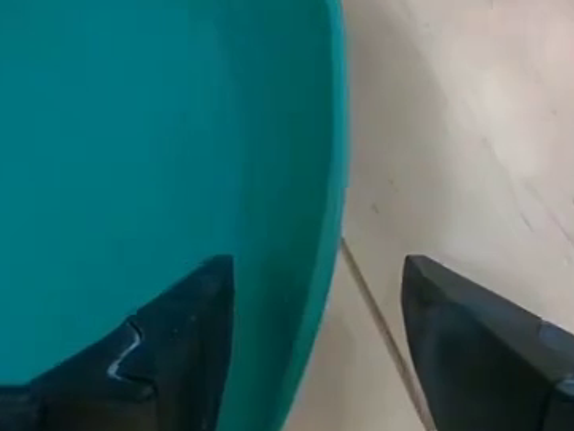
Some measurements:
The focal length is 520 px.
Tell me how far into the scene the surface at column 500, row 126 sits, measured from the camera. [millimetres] 128 millimetres
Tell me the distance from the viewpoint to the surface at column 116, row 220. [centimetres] 15.7 centimetres
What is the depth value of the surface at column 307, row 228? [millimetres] 122 millimetres
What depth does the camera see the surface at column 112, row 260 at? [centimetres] 15.6 centimetres
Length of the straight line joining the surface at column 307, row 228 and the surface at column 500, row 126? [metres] 0.055 metres
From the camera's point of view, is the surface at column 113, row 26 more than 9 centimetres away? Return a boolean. true
